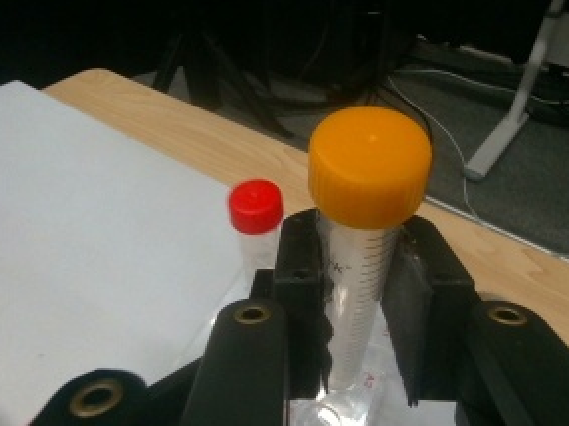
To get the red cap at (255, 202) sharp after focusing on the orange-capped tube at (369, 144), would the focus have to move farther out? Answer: yes
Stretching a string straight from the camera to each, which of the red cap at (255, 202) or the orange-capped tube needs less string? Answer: the orange-capped tube
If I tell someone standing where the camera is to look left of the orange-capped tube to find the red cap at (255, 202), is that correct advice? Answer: yes
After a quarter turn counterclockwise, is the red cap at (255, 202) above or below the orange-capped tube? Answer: below
